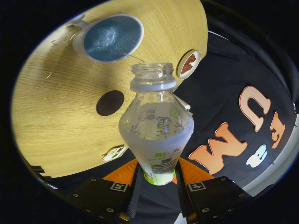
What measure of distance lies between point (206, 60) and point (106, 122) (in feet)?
2.781

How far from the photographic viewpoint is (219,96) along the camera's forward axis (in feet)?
1.835

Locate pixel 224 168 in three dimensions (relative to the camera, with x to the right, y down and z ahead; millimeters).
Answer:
(508, 447, 456)

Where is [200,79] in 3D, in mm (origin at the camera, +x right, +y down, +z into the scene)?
(356, -266, 628)

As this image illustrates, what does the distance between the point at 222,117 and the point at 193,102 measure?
220 mm

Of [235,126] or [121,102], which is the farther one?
[235,126]

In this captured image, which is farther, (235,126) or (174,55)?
(235,126)

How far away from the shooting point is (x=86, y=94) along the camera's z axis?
0.196 m

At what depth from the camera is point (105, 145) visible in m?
0.416

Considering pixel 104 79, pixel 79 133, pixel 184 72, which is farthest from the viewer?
pixel 184 72

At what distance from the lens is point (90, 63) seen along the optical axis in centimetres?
15.7

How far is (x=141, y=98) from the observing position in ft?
0.236

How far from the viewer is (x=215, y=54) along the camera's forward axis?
597 millimetres

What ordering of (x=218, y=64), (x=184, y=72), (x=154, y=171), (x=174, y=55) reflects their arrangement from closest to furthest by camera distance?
1. (x=154, y=171)
2. (x=174, y=55)
3. (x=184, y=72)
4. (x=218, y=64)

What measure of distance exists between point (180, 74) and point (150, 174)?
1.662ft

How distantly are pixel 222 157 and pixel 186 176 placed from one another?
65.2 cm

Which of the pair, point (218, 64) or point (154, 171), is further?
point (218, 64)

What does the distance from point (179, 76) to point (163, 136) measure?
481 mm

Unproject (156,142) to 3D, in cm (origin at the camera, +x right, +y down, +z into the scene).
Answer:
(0.4, 2.3, 6.4)

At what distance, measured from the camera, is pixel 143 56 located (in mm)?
253

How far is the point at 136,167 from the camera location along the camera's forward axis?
4.49 inches

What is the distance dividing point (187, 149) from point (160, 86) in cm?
64.5

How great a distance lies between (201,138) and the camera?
564 mm
